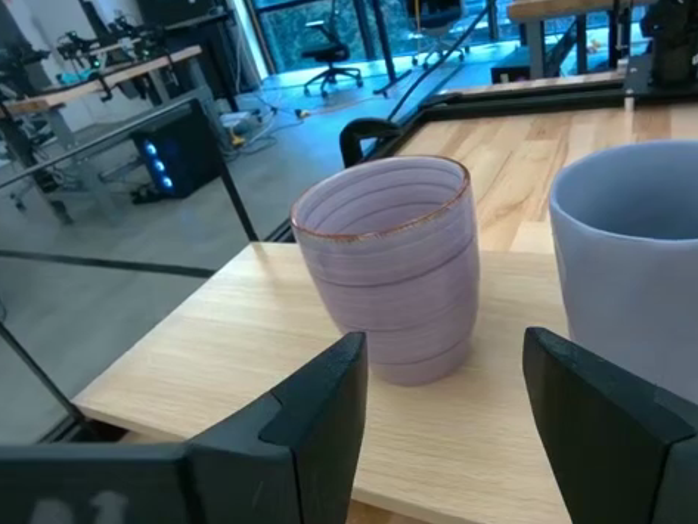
Distance of the blue mug located at x=675, y=263 relative to the point at x=146, y=247? Round it. Tell me briefly.

Best guess: 3.0 m.

The lilac mug located at x=393, y=263 is how far from the camera? Round it. Tell me briefly.

Roughly 0.2 m.

What's the camera depth reading for the point at x=648, y=368? Round it. Tell me briefly.

Estimated at 0.2 m.

